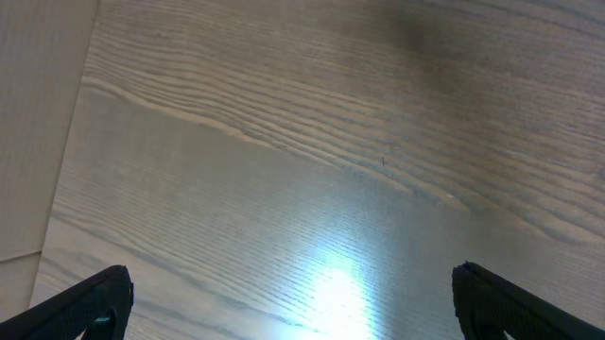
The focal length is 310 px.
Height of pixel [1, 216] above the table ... 6 centimetres
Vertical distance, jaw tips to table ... 25 centimetres
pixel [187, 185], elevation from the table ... 0 centimetres
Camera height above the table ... 34 centimetres
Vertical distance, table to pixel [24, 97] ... 6 centimetres
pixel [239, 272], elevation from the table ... 0 centimetres
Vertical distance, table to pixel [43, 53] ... 5 centimetres
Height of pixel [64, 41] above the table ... 3 centimetres
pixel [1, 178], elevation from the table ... 6 centimetres
